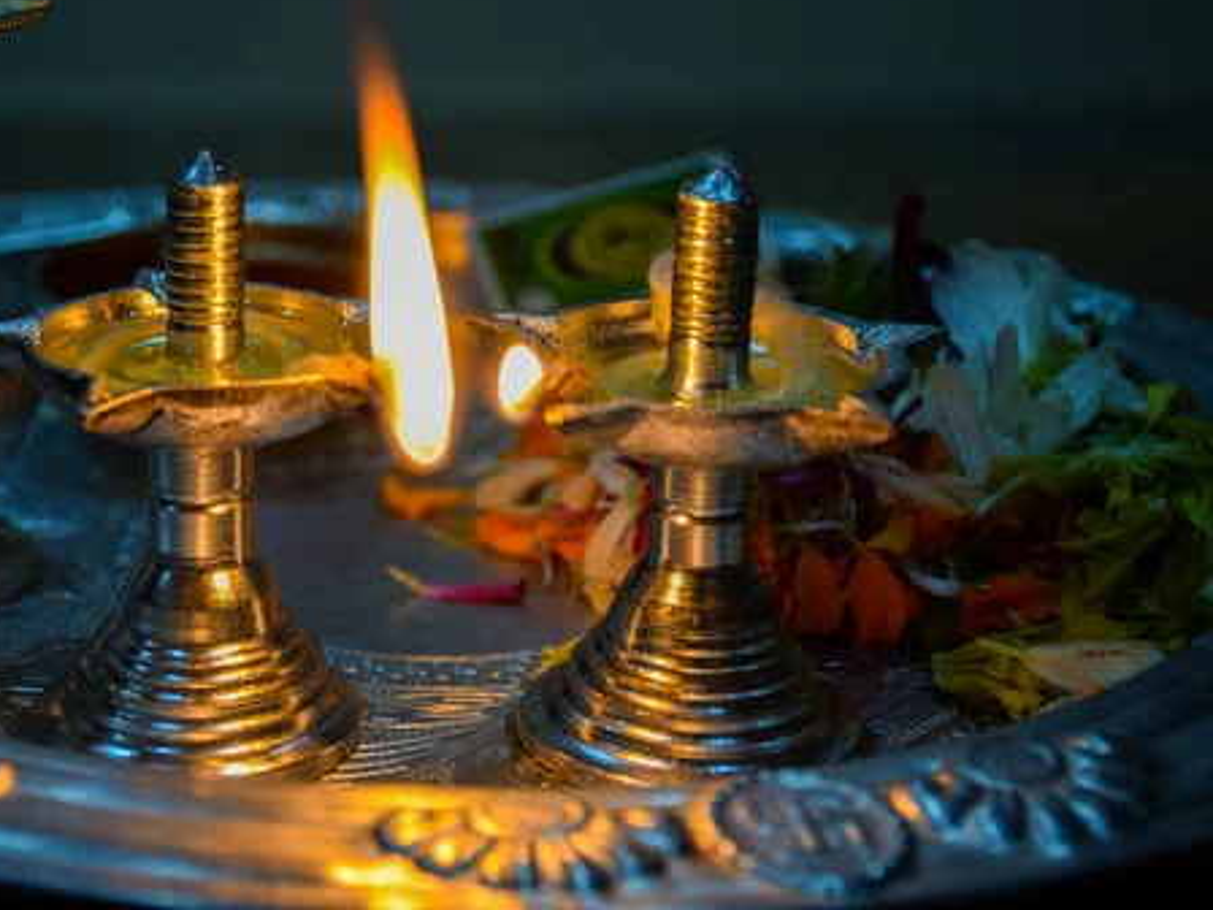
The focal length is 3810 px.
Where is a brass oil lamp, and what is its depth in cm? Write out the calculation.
Pixel: (694, 564)
Endpoints: (672, 781), (721, 169)
Span in the image = √((721 − 672)² + (781 − 169)²) = 614 px
Actual span ≈ 8.4 cm
Distance = focal length × actual span / span in the image = 3810 × 8.4 / 614 = 52.1 cm
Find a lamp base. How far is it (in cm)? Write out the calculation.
Pixel: (680, 689)
Endpoints: (510, 716), (813, 670)
Span in the image = √((813 − 510)² + (716 − 670)²) = 306 px
Actual span ≈ 4.2 cm
Distance = focal length × actual span / span in the image = 3810 × 4.2 / 306 = 52.3 cm
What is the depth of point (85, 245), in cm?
71.6
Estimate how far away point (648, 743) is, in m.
0.518
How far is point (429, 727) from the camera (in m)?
0.558
